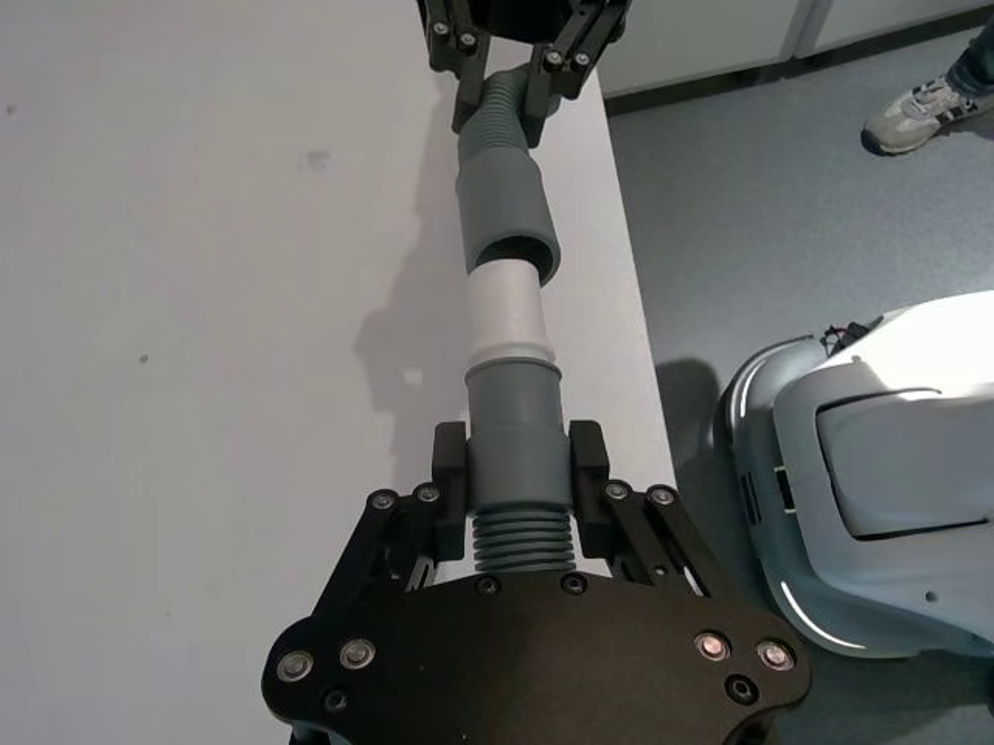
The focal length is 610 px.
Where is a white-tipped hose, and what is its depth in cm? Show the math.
Pixel: (505, 294)
Edges: (472, 315), (541, 309)
Apparent span = √((541 - 472)² + (315 - 309)²) = 69 px
Real span ≈ 2.1 cm
Depth = focal length · real span / apparent span = 610 · 2.1 / 69 = 18.6 cm
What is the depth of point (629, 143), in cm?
111.8
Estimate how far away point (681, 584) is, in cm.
14.0
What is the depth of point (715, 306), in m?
1.009
